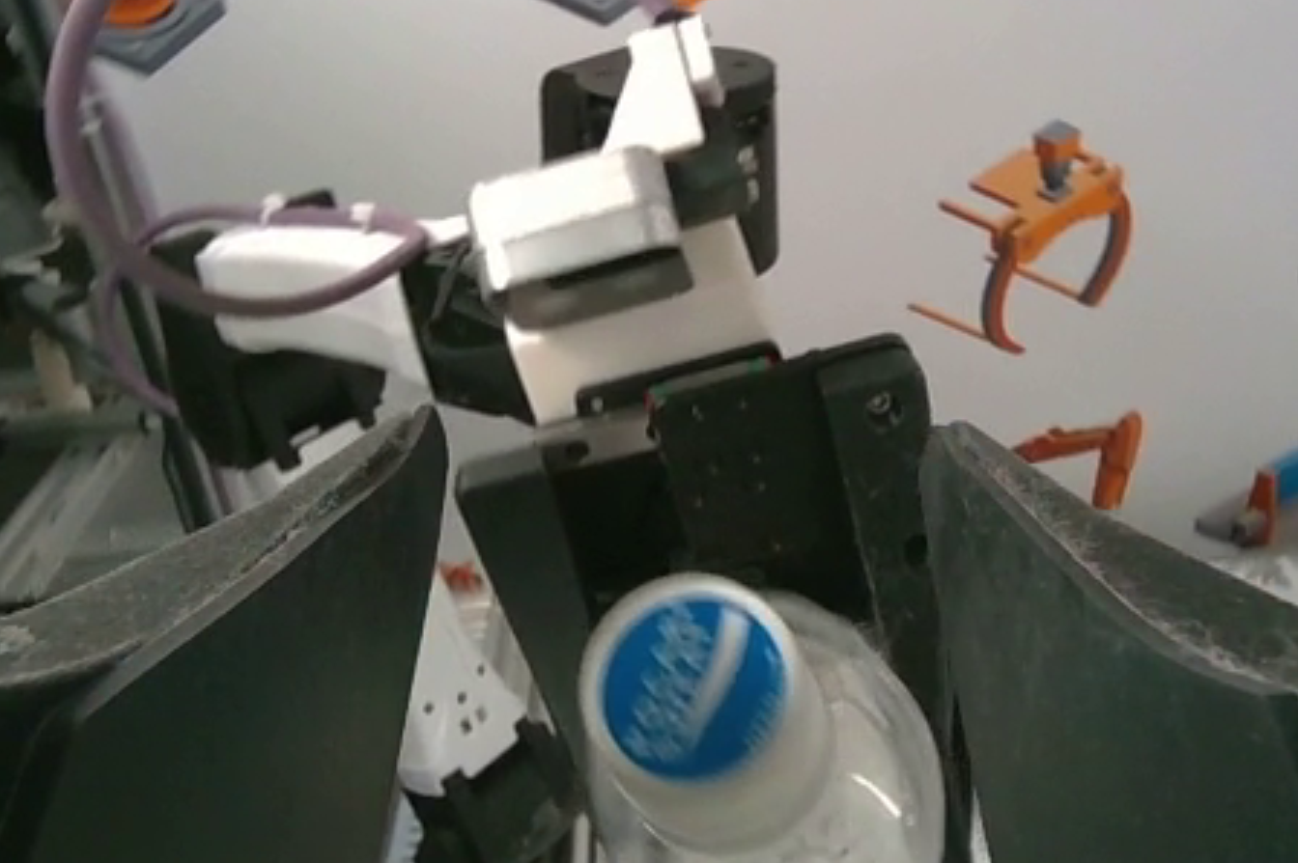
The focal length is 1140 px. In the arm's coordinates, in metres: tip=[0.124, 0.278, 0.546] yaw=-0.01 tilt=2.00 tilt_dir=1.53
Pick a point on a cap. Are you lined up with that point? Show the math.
Cap: at (688, 684)
Spot straight below the gripper: (692, 563)
Offset right in the image ≈ -0.001 m
Offset up in the image ≈ -0.015 m
Image right, in the arm's axes = (cos(yaw), sin(yaw)) = (cos(-0.01), sin(-0.01)) = (1.000, -0.010)
Image up, in the arm's axes = (-sin(yaw), cos(yaw)) = (0.010, 1.000)
Move = offset right * image right + offset up * image up = -0.001 * (1.000, -0.010) + (-0.015) * (0.010, 1.000) = (-0.001, -0.015) m
Goal = tip + move = (0.124, 0.278) + (-0.001, -0.015) = (0.123, 0.263) m
Distance to move = sqrt((-0.001)^2 + (-0.015)^2) = 0.015 m
Lined up (within 0.02 m)? 0.015 < 0.02, so yes
